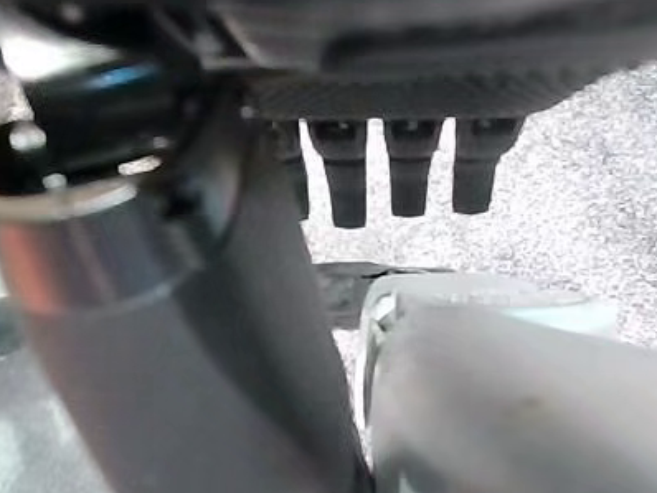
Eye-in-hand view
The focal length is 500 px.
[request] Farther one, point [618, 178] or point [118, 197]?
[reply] Point [618, 178].
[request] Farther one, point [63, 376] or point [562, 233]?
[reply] Point [562, 233].
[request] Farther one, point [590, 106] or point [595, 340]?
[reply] Point [590, 106].
